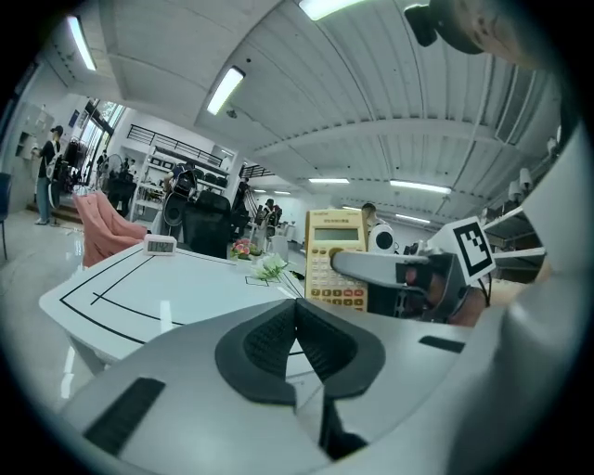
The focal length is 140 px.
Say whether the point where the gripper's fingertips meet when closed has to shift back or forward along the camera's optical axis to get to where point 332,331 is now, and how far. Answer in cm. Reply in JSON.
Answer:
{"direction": "back", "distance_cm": 4.2}

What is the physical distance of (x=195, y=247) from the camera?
3.429 ft

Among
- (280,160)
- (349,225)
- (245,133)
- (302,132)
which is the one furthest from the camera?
(280,160)

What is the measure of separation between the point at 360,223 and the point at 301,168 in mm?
4425

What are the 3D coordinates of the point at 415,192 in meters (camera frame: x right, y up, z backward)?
(3.254, 1.122, -3.043)

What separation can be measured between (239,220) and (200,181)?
134.4 centimetres

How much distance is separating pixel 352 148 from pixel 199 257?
10.125ft

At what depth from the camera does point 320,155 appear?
3.110 meters

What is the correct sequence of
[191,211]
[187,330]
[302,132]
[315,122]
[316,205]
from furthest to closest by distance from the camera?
[316,205]
[302,132]
[315,122]
[191,211]
[187,330]

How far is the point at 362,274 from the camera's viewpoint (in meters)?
0.121

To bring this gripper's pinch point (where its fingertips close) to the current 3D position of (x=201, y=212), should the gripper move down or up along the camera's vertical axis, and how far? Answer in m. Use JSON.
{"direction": "up", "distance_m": 0.232}

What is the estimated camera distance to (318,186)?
496.0 centimetres

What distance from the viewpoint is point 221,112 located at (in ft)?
6.807

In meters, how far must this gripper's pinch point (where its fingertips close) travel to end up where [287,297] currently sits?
0.455

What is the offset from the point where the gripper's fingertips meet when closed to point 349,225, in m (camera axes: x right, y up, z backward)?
(0.051, 0.062, -0.038)

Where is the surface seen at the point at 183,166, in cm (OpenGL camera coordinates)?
(-168.4, 101.1, -164.9)

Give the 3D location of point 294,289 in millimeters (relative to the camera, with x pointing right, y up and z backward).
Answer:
(-4, -255, -606)

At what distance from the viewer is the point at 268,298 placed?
475 mm

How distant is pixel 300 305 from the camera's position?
96mm

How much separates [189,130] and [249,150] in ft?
5.597

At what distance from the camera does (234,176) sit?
352.6 cm

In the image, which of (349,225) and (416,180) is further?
(416,180)

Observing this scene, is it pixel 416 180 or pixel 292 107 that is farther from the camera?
pixel 416 180

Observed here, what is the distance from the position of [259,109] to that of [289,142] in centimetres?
100.6

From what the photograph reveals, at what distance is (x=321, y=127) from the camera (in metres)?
2.152

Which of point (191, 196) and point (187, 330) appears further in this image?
point (191, 196)

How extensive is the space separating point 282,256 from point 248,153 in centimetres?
354.5
